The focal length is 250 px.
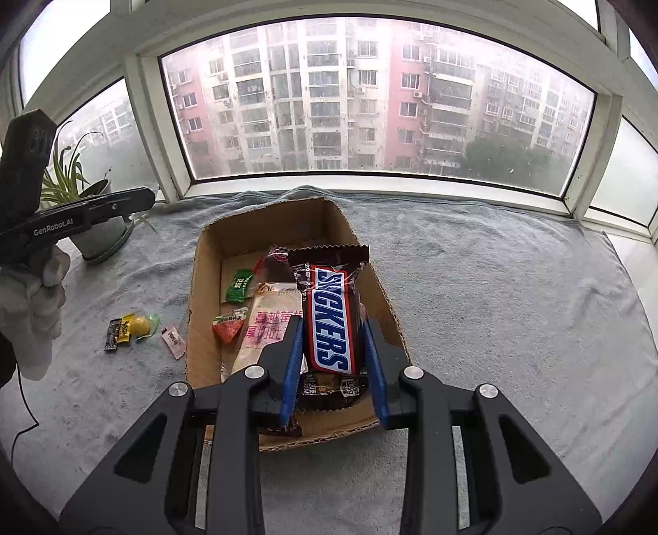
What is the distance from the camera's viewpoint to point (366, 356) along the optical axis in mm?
97

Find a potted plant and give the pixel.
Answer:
(97, 231)

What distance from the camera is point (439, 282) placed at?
0.932 feet

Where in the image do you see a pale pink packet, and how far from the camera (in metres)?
(269,319), 0.216 metres

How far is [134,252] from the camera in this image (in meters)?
0.350

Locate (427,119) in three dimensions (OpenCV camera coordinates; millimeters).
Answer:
(155, -226, 340)

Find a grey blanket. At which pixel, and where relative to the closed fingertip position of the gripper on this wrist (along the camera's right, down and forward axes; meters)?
(494, 288), offset (0.205, -0.001, 0.142)

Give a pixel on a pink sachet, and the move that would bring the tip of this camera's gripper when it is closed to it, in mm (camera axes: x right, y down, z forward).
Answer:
[173, 340], offset (-179, 53, 109)

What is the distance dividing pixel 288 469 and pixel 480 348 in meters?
0.219

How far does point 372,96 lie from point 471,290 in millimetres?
310

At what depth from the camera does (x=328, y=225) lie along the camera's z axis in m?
0.322

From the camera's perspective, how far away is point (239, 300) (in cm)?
26.9

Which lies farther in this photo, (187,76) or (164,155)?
(164,155)

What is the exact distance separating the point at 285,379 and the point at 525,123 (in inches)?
20.03

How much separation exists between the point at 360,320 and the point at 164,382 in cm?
23.6

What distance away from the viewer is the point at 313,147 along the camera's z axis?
0.397 meters

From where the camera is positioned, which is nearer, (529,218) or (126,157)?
(529,218)

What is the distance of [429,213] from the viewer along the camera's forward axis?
1.230 ft

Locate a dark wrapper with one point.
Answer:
(112, 334)

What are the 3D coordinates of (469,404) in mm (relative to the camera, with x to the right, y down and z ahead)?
(43, 45, 61)

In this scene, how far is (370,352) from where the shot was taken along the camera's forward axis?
9.2 centimetres

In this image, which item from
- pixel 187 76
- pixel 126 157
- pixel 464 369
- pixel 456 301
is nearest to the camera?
pixel 464 369

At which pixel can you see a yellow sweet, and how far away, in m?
(138, 325), 0.238 m
